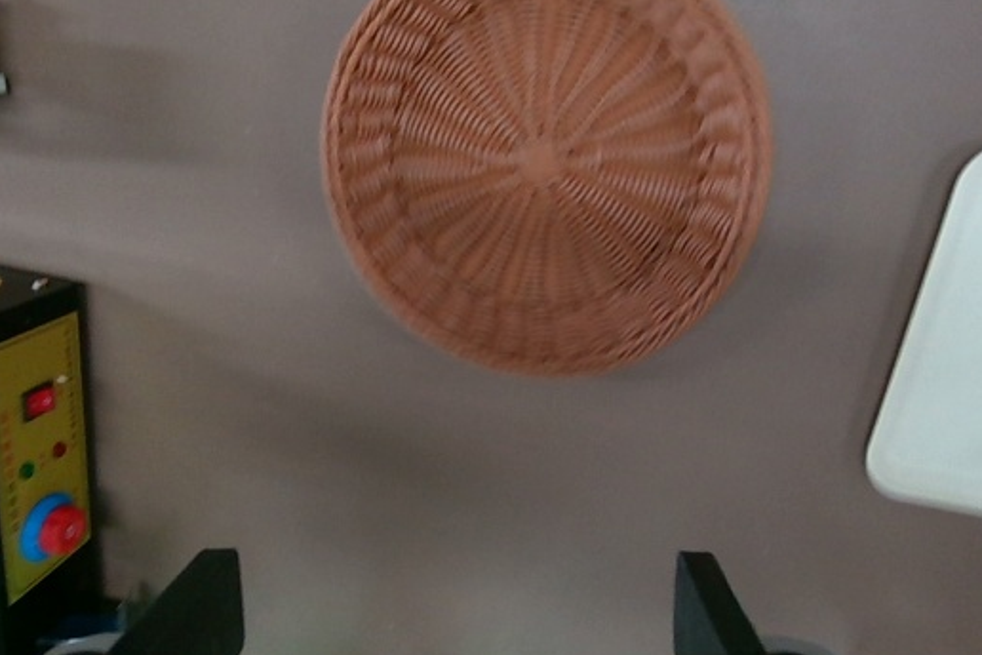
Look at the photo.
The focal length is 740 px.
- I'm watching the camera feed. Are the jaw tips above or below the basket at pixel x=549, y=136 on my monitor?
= below
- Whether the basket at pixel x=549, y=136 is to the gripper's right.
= yep
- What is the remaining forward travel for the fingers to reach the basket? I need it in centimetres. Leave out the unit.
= 37.7
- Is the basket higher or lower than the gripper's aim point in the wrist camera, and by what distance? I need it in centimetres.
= 12.4 up
